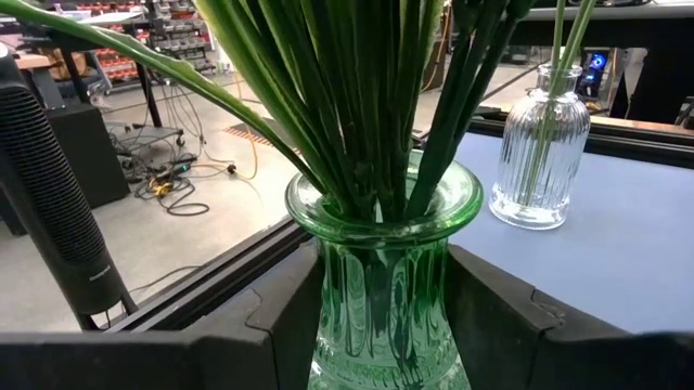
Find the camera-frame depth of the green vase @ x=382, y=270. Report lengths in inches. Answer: 3 inches
